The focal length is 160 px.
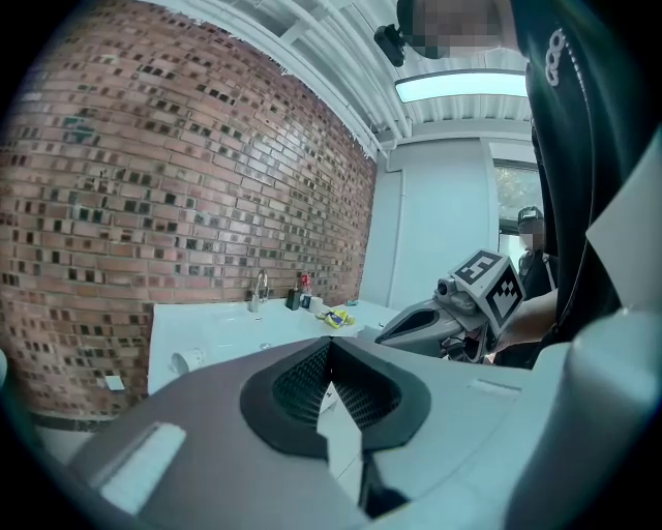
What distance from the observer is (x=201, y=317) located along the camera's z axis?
0.58 meters

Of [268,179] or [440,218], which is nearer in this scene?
[268,179]

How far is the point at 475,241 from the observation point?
124.1 cm

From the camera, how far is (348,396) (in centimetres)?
8.2

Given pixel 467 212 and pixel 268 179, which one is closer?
pixel 268 179

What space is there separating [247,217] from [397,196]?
1.70 m

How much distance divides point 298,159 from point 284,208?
0.37 metres

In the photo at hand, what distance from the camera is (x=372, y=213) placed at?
1.93 metres

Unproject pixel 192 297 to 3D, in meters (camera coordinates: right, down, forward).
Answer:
(-0.679, 0.171, 0.604)

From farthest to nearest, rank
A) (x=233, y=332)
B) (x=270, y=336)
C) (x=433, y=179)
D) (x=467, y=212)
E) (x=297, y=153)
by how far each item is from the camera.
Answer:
(x=433, y=179) → (x=467, y=212) → (x=297, y=153) → (x=270, y=336) → (x=233, y=332)

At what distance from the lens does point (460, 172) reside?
1303 millimetres

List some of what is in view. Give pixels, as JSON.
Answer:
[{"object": "cup", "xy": [187, 361]}]

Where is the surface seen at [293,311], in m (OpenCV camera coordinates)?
(-0.258, 0.320, 0.988)

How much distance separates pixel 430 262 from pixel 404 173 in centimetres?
113.2

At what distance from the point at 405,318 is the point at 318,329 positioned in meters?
0.74

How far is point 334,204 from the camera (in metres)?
1.35

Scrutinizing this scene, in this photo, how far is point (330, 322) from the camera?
863 mm

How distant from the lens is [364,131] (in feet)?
4.95
